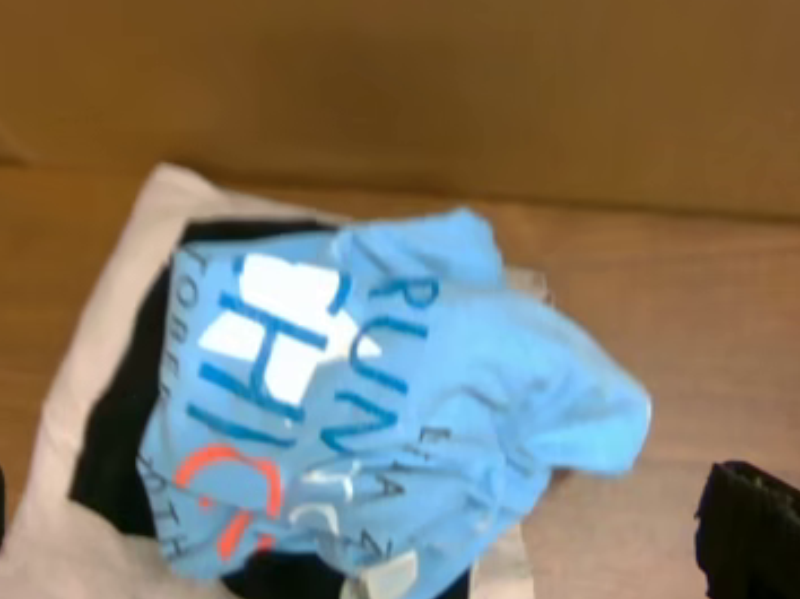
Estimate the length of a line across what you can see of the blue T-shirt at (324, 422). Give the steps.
Real size ≈ 25.1 cm
Endpoints: (141, 446), (636, 383)
Size in the image = sqrt((636 - 141)^2 + (446 - 383)^2) = 499 px
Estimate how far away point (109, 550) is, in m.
0.395
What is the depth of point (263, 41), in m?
0.388
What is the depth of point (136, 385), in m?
0.393
